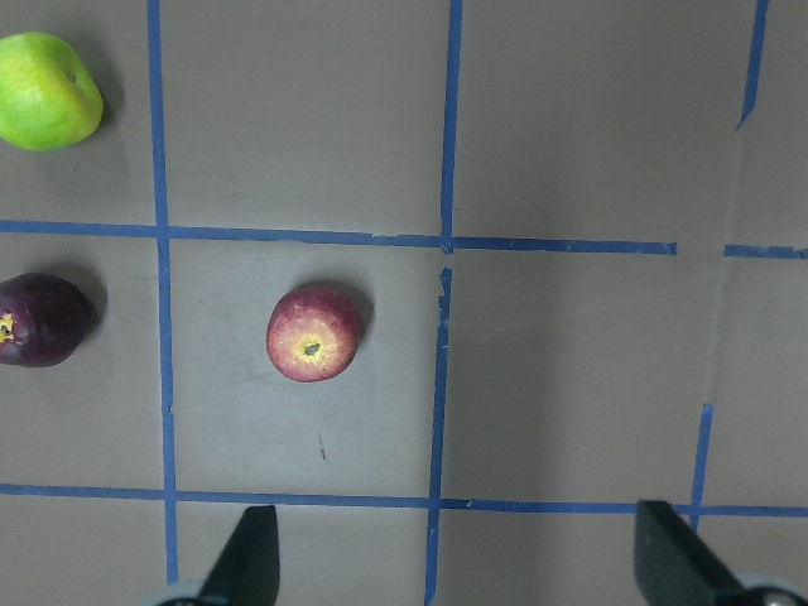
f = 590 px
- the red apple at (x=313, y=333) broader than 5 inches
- No.
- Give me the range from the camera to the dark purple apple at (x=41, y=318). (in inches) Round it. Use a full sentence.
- The dark purple apple at (x=41, y=318) lies at roughly 17 inches from the camera.
